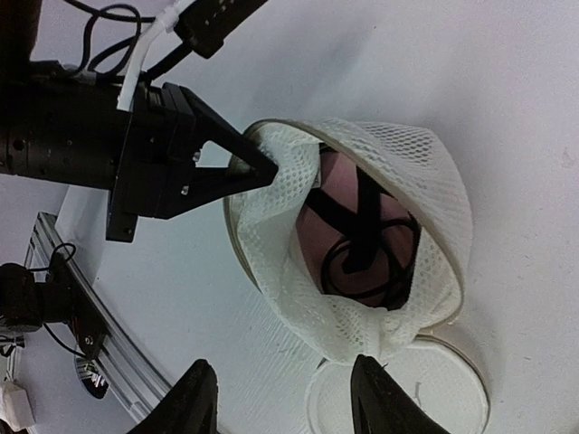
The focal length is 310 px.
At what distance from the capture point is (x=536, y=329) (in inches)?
7.47

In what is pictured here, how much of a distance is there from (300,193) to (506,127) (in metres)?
0.202

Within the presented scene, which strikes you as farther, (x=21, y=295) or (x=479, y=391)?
(x=21, y=295)

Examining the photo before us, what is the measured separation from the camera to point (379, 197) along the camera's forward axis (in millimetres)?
232

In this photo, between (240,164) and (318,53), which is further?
(318,53)

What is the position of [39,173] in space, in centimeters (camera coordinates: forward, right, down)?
(11.7, -11.7, -2.2)

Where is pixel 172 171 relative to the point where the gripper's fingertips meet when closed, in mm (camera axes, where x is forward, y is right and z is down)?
(52, -56, -74)

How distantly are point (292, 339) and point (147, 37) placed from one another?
263 mm

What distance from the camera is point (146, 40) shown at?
0.364 ft

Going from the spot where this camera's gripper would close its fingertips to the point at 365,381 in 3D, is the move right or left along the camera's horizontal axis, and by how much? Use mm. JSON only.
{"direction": "right", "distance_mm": 24}

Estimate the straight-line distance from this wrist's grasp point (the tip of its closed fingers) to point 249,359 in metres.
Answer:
0.219

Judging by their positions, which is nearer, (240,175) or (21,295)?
(240,175)

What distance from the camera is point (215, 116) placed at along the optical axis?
0.159 meters

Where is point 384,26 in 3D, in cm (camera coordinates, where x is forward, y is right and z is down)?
(28.5, 11.1, -21.0)

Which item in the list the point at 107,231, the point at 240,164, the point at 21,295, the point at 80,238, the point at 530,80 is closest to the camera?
the point at 107,231

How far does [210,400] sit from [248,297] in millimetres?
212

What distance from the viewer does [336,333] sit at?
18.9cm

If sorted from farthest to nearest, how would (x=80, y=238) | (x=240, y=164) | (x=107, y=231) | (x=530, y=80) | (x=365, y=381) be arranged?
(x=80, y=238) → (x=530, y=80) → (x=240, y=164) → (x=107, y=231) → (x=365, y=381)

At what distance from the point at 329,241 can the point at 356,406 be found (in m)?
0.158

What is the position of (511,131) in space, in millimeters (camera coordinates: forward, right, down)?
(221, 206, -78)

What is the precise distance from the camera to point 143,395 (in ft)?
1.073

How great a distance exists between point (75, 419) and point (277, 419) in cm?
43.0

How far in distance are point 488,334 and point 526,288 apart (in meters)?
0.050

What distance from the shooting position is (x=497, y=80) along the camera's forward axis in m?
0.231

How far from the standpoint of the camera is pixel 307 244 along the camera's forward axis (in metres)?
0.246

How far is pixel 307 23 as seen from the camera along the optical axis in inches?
12.80

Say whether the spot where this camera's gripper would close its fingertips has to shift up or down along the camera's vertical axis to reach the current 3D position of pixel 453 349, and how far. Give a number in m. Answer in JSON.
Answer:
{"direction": "down", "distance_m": 0.059}
